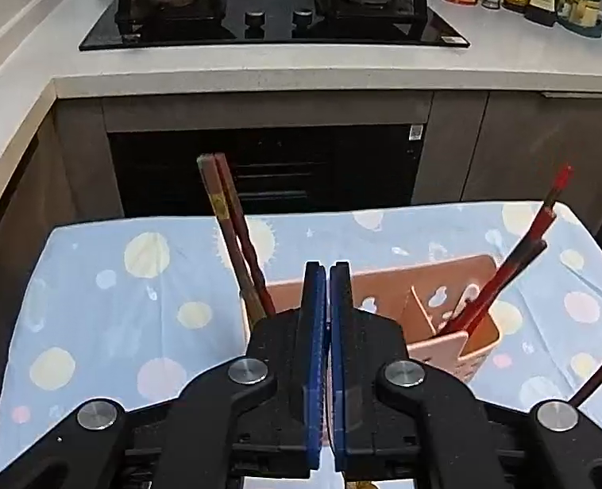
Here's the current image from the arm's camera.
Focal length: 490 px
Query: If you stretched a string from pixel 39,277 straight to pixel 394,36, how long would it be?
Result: Approximately 75.1 cm
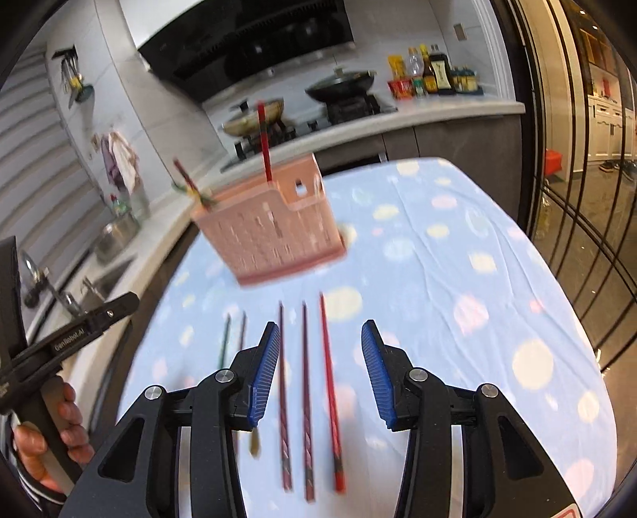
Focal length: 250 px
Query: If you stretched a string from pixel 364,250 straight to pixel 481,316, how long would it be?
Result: Approximately 19.1 cm
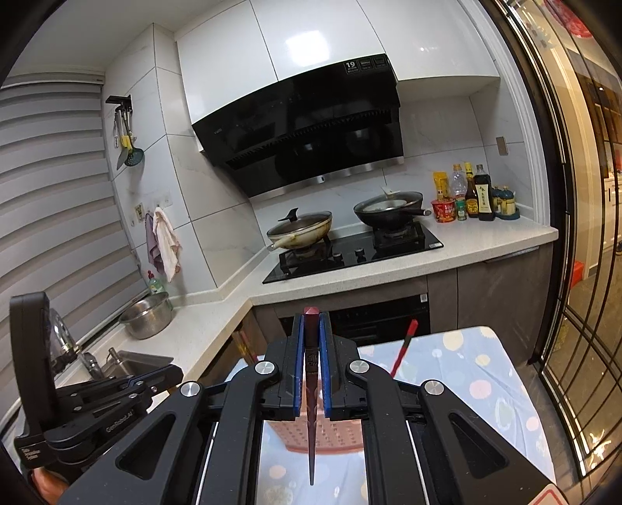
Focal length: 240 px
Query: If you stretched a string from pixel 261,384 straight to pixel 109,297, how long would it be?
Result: Approximately 119.3 cm
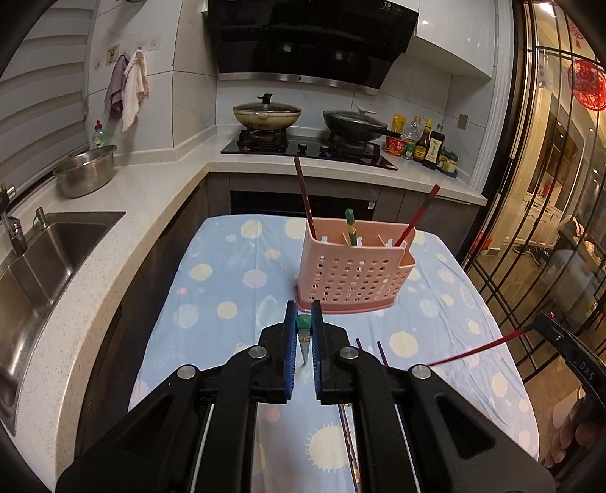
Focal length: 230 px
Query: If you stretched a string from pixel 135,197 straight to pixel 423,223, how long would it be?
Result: Approximately 114.1 cm
